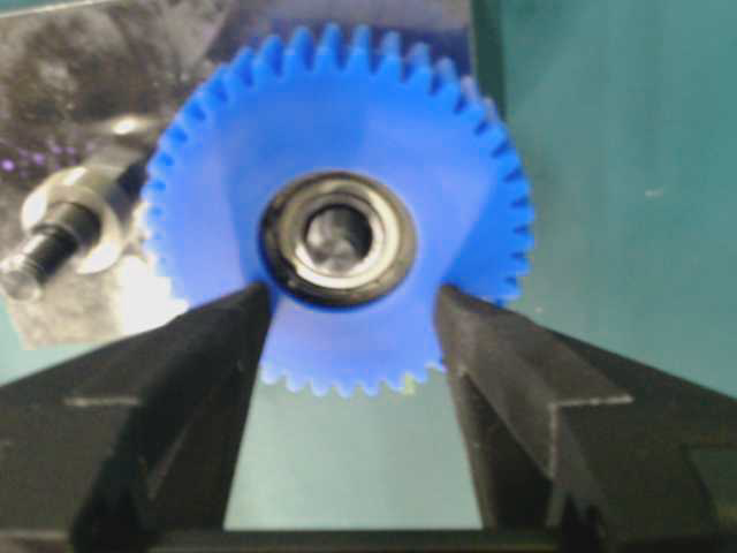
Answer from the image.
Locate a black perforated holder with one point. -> I can't spot any black perforated holder.
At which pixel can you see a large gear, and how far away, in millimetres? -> (347, 196), 159 mm
